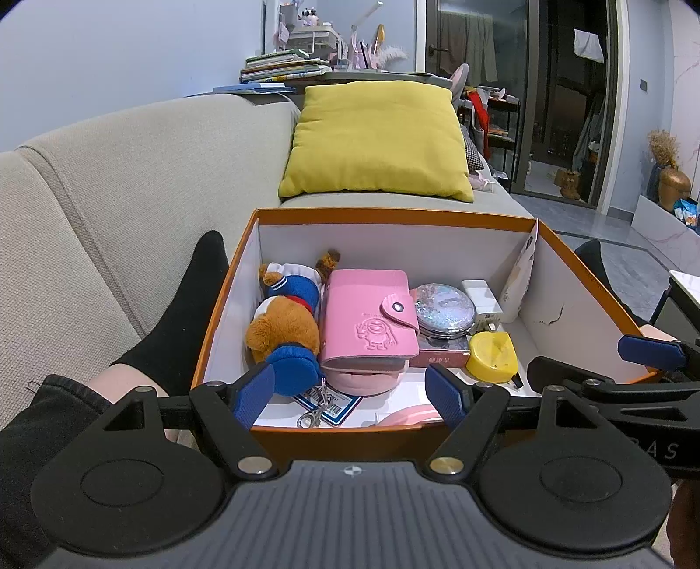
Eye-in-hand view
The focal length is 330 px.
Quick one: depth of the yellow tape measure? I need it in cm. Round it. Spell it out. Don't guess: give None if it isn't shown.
twenty-seven centimetres
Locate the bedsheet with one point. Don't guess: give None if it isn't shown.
None
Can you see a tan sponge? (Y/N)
N
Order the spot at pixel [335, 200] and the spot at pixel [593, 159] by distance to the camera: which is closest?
the spot at pixel [335, 200]
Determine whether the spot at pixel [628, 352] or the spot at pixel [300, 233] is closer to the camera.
the spot at pixel [628, 352]
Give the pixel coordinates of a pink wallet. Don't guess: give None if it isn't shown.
[370, 320]
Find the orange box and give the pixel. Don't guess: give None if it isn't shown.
[394, 216]
